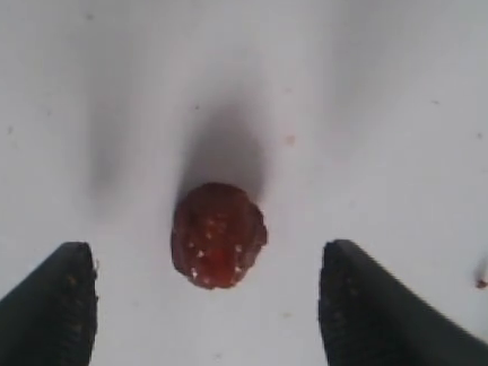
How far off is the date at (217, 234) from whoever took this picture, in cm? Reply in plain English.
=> Along the camera's viewing axis, the date at (217, 234) is 12.3 cm out.
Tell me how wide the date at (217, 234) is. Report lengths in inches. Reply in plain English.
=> To grasp the date at (217, 234), the gripper must open about 0.9 in.
